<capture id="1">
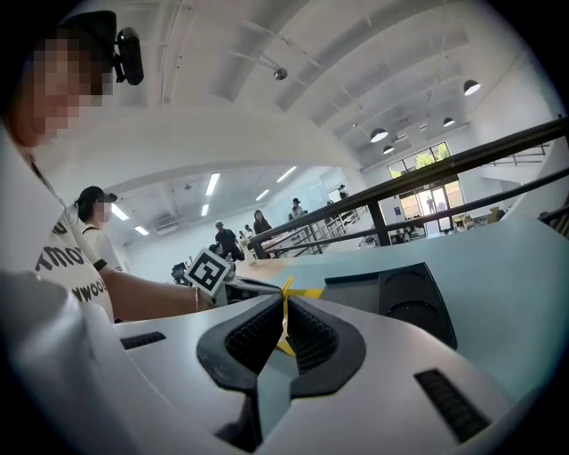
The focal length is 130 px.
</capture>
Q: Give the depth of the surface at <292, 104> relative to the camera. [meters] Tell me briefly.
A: About 2.44 m from the camera.
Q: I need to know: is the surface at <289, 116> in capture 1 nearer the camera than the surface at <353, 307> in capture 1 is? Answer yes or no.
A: no
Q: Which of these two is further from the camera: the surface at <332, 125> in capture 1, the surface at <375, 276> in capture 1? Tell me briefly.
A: Probably the surface at <332, 125> in capture 1.
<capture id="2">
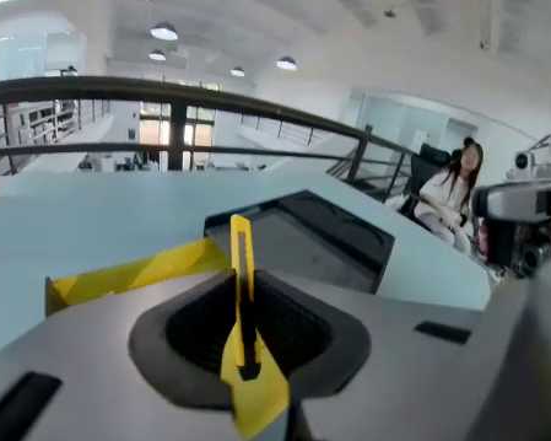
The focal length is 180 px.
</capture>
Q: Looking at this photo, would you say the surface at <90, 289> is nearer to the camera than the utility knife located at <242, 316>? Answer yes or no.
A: no
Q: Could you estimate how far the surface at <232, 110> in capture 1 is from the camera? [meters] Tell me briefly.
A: Depth: 1.82 m.
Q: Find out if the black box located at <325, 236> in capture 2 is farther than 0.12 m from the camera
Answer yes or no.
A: yes
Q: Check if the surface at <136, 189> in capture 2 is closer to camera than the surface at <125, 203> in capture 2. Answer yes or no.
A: no
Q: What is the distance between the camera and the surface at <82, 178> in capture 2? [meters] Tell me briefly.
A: Somewhere near 0.32 m.
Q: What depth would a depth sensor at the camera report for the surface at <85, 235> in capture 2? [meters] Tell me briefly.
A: Looks like 0.21 m.
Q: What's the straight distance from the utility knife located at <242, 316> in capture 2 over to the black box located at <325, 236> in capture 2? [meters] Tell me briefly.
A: Around 0.20 m, point to point.
